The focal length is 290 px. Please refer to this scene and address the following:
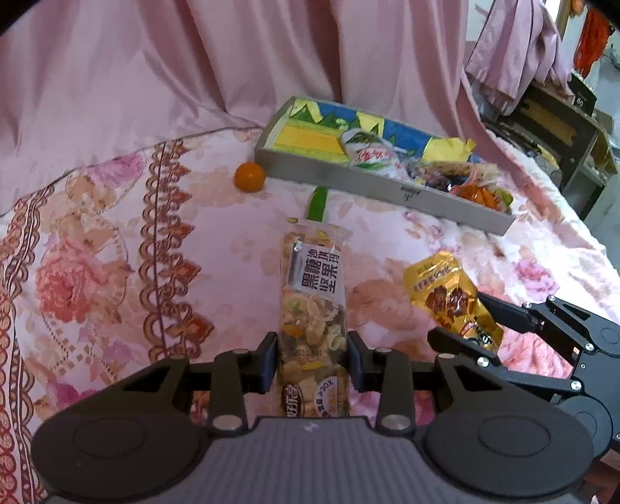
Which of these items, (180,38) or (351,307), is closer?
(351,307)

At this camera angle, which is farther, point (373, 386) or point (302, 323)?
point (302, 323)

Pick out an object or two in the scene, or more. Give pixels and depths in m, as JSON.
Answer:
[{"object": "floral bedspread", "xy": [96, 240], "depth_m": 0.202}, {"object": "orange ball", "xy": [250, 176], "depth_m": 0.285}, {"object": "gray tray", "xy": [388, 185], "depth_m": 0.309}]

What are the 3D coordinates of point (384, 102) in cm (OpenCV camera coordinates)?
(13.8, -32.3, 47.5)

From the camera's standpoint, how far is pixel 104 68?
271 millimetres

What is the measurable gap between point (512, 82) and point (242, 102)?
74.3 cm

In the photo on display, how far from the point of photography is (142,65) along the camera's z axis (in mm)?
313

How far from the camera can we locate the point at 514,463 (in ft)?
0.124

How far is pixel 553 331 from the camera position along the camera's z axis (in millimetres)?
143

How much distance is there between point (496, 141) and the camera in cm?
46.9

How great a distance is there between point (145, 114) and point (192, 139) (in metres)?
0.112

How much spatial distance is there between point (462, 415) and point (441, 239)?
0.938ft

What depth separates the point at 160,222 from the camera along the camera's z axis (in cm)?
23.6

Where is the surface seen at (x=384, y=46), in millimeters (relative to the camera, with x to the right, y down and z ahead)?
(127, -396, 385)

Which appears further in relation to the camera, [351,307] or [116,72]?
[116,72]

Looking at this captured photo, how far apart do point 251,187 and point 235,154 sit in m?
0.079

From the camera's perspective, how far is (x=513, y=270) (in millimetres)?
307

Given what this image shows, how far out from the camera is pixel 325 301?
0.143 metres
